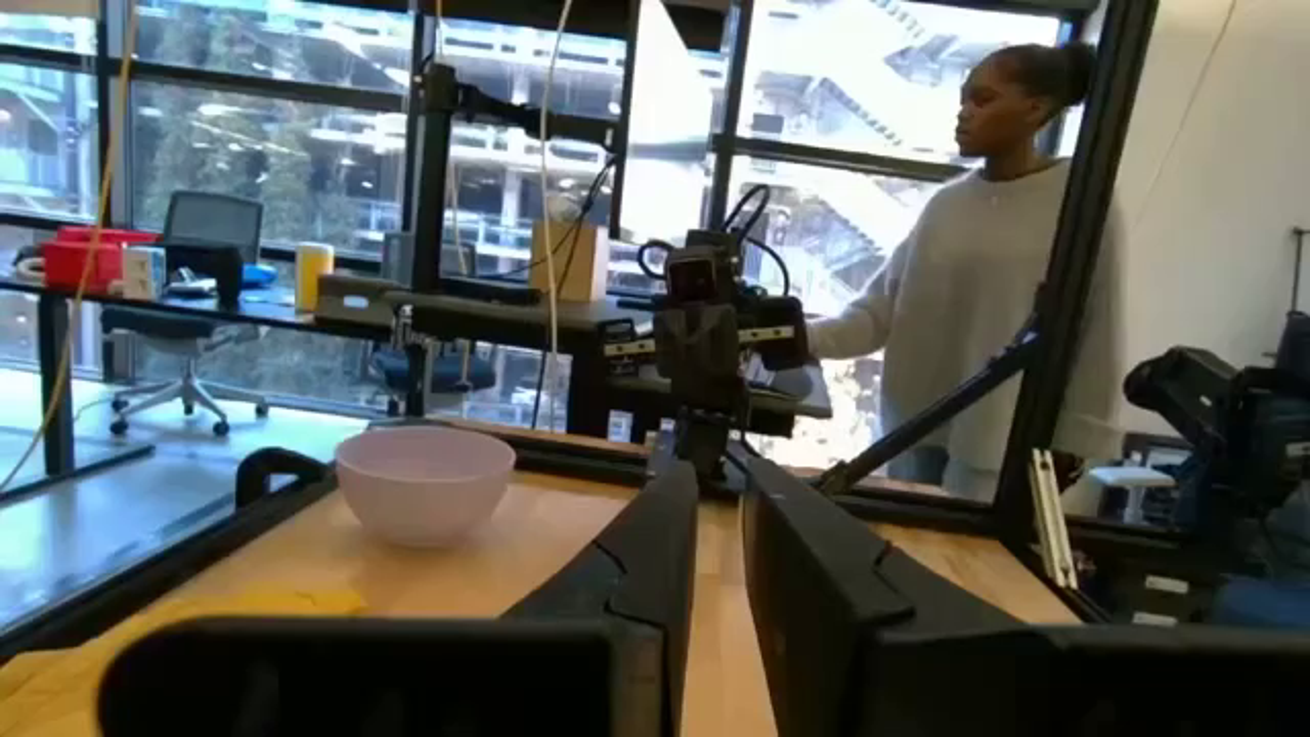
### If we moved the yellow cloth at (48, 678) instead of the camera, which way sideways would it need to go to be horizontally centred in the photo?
right

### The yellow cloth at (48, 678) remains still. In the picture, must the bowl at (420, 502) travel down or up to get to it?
down

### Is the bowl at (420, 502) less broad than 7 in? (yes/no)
yes

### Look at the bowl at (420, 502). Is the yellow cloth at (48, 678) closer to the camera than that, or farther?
closer

